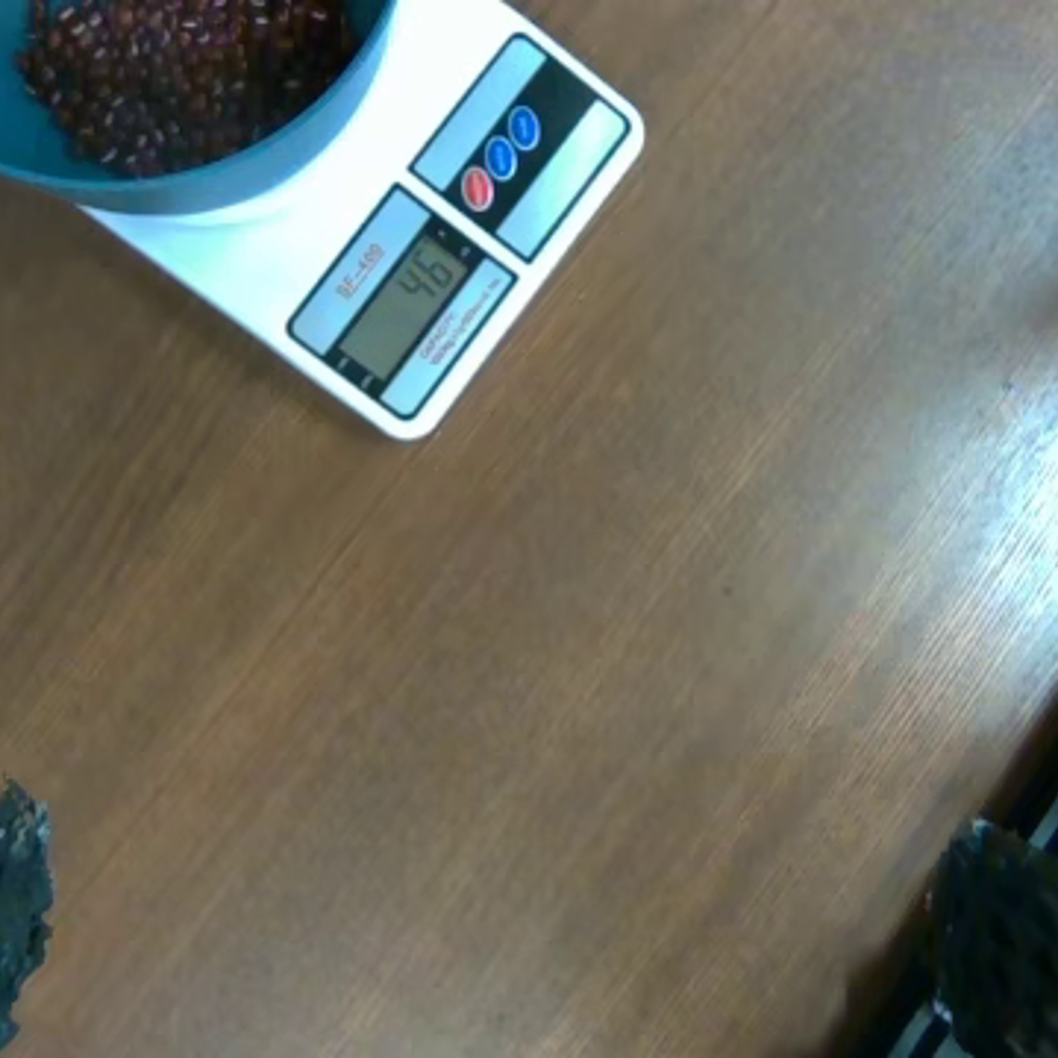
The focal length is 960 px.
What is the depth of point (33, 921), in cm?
9.4
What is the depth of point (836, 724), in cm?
35.7
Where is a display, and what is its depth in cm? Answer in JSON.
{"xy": [418, 292], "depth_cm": 34.4}
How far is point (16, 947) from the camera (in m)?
0.090
